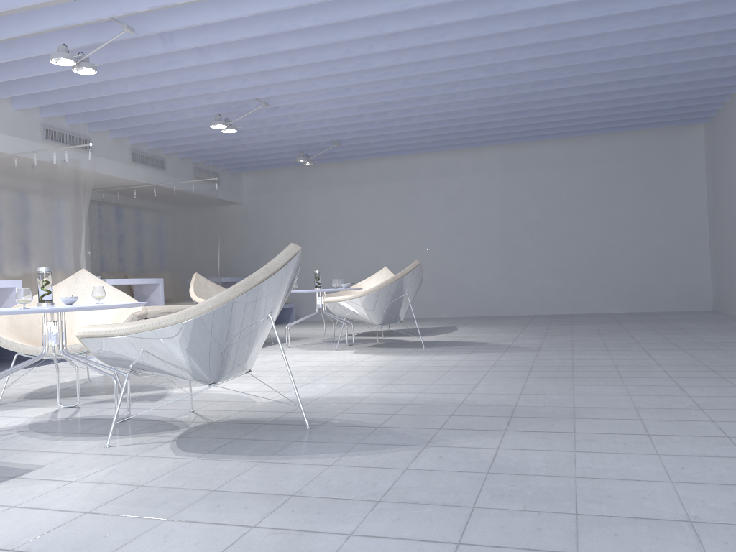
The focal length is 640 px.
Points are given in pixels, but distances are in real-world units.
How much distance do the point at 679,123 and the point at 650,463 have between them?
299 inches

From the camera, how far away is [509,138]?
8.98m

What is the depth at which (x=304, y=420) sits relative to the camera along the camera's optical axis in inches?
108

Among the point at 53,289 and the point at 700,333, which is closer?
the point at 53,289

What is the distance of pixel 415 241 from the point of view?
32.3 ft

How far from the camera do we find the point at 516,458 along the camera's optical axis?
6.67ft

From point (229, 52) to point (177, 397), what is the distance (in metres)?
3.01

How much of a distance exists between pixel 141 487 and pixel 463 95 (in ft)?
18.7

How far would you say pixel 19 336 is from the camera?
12.4 feet

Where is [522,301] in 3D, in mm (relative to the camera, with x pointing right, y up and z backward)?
(2267, -375, -9370)

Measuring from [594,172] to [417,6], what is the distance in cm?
552

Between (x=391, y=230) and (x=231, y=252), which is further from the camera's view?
(x=231, y=252)

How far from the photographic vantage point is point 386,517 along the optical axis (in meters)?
1.58

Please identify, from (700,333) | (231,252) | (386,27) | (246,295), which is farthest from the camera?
(231,252)

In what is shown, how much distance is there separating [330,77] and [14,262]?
11.5 ft

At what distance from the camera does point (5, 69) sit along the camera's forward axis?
5461mm

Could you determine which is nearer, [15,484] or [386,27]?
[15,484]

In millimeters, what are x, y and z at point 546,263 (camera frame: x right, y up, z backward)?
(2597, 183, -9266)

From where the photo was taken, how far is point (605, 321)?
747 centimetres

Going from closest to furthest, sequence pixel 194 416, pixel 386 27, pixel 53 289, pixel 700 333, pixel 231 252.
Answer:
pixel 194 416
pixel 53 289
pixel 386 27
pixel 700 333
pixel 231 252

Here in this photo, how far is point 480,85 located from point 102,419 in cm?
482

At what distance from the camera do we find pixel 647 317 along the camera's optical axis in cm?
786

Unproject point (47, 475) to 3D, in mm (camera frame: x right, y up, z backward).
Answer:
(-1048, -651, -2082)
